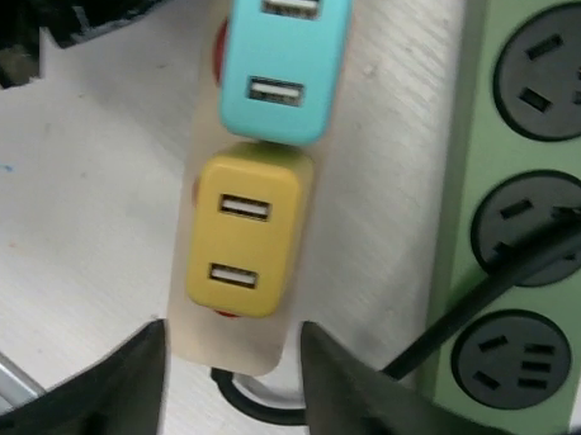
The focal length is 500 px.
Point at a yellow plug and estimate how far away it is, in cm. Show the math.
Pixel: (246, 227)
Opposite edges: (192, 219), (300, 237)
Size in pixels = √((300 − 192)² + (237 − 219)²) = 109 px
True size ≈ 2.7 cm
Depth = focal length × true size ÷ size in pixels = 500 × 2.7 ÷ 109 = 12.4 cm
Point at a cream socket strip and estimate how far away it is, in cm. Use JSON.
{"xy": [254, 345], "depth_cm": 18.3}
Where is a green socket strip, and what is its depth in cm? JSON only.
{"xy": [544, 189], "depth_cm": 14.7}
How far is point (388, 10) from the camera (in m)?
0.168
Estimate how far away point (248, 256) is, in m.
0.122
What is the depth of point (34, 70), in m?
0.119
